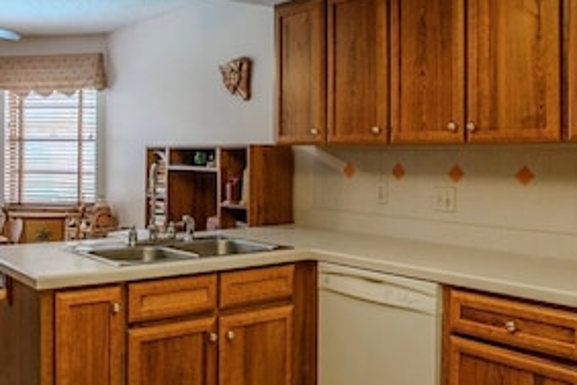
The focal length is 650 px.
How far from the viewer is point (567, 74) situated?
7.92ft

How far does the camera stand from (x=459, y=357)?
2426mm

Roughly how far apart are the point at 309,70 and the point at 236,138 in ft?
3.59

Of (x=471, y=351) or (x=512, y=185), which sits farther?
(x=512, y=185)

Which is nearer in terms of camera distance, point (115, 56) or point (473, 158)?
point (473, 158)

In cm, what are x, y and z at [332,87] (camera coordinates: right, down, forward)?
(21, -53, 325)

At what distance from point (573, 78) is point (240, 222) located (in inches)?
82.0

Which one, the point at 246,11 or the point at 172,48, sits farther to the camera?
the point at 172,48

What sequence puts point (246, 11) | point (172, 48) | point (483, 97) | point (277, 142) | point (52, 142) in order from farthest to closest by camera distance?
point (52, 142) → point (172, 48) → point (246, 11) → point (277, 142) → point (483, 97)

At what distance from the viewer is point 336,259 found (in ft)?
9.34

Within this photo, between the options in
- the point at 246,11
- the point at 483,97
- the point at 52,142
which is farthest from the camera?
the point at 52,142

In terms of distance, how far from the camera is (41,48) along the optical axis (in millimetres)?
6064

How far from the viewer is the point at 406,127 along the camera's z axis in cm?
293

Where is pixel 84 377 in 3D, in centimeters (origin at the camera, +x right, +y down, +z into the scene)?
(-74, 67, 232)

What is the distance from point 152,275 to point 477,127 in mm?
1413

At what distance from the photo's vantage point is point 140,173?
17.9 feet

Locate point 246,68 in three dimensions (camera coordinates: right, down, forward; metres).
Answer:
(-0.28, -0.80, 4.17)

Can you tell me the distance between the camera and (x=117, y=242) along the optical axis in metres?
3.01

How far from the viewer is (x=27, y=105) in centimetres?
606

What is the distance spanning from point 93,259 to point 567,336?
171cm

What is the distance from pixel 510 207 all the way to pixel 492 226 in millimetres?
121

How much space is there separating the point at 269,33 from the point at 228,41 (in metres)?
0.49

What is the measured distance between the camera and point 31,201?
6.13 meters
